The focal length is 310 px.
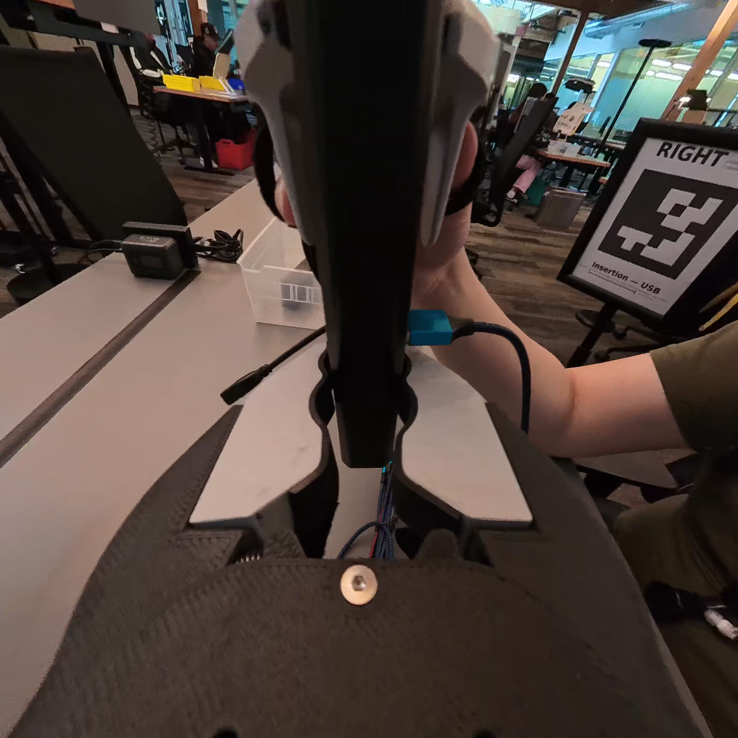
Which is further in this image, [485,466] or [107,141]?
[107,141]

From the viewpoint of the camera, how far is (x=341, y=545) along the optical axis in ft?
0.878

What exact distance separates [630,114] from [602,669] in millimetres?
7097

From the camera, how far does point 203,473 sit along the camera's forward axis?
0.237 ft

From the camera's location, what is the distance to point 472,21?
0.199 ft

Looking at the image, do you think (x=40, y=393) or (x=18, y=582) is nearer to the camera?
(x=18, y=582)

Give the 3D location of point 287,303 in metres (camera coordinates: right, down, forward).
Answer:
(-0.121, -0.097, 0.459)

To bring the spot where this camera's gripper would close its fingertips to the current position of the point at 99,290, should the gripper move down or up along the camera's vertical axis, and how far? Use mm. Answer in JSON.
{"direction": "up", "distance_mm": 118}

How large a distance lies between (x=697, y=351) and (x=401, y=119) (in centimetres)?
37.9

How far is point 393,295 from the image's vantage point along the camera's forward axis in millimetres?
81

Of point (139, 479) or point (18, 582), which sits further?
point (139, 479)

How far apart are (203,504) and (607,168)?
18.566ft

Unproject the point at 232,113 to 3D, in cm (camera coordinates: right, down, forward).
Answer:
(-162.3, -303.7, 368.7)

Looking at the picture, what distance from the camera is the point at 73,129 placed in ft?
2.229

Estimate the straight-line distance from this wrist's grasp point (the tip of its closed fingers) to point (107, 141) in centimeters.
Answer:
106.2

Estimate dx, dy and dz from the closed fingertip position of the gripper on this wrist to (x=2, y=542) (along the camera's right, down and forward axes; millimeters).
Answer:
(-282, 143, 95)

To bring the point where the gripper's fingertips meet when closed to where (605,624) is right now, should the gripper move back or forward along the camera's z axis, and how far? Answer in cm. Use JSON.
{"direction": "back", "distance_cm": 9.5}

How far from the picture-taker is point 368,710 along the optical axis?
3.8 cm

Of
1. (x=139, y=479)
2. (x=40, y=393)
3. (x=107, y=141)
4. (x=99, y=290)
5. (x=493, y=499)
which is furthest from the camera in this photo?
(x=107, y=141)

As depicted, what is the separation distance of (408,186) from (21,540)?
37.2cm

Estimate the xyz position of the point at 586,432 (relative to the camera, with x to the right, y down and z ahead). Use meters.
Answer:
(0.234, 0.068, 0.333)

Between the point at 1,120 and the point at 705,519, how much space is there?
1.185 metres

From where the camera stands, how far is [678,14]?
4281mm

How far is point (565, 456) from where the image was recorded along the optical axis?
1.194 ft

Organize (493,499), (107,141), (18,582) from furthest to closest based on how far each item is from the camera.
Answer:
(107,141) → (18,582) → (493,499)

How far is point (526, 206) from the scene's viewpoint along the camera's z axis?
14.468 ft
